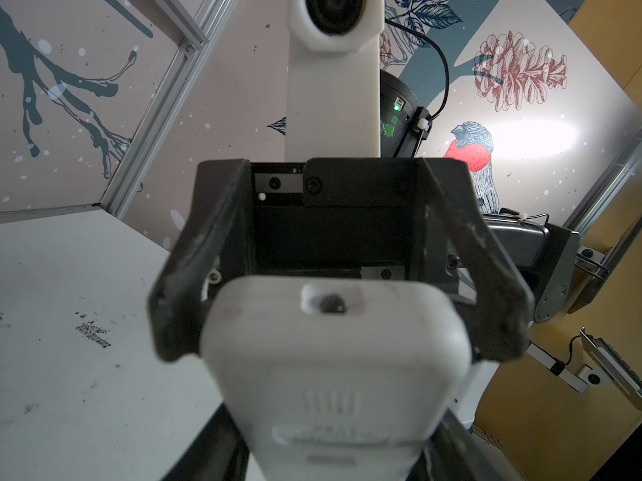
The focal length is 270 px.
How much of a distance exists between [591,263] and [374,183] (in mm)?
818

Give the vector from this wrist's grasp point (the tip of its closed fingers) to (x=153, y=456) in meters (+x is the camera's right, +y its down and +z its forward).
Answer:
(-0.178, 0.162, 0.200)

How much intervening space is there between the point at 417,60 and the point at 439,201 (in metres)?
0.673

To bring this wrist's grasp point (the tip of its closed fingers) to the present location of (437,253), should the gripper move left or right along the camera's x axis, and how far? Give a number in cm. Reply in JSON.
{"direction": "right", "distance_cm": 4.5}

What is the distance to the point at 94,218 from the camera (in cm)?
56.8

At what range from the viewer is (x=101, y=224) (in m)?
0.566

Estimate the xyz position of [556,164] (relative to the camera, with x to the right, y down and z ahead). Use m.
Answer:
(0.608, -0.184, 0.670)

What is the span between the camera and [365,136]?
0.119 meters

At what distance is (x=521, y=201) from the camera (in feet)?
2.253

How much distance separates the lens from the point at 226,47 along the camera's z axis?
0.617 metres

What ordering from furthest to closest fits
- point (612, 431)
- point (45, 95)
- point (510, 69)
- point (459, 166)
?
point (612, 431) > point (510, 69) > point (45, 95) > point (459, 166)

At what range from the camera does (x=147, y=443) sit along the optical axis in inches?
11.87

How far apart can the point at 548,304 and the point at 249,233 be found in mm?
386

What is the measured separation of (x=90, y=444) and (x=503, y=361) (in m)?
0.374

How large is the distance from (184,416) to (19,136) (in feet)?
1.511

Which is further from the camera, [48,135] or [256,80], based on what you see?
[256,80]

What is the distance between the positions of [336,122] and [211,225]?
0.239 ft

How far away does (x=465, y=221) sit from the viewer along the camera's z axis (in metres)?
0.074

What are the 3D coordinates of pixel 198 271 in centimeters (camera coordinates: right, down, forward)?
(-2.9, 0.7, 6.5)

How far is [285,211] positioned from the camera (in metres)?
0.125

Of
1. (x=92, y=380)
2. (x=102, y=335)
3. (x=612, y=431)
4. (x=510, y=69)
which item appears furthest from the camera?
(x=612, y=431)

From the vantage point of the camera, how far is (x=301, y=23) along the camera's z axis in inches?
3.98

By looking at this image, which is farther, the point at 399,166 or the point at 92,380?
the point at 92,380

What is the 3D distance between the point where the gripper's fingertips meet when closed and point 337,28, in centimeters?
12.6

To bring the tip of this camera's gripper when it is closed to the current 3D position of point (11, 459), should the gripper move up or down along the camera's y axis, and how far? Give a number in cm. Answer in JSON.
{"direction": "down", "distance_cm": 11.9}

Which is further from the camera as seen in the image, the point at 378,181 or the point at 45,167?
the point at 45,167

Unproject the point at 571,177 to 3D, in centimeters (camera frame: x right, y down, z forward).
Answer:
(65.5, -15.4, 67.8)
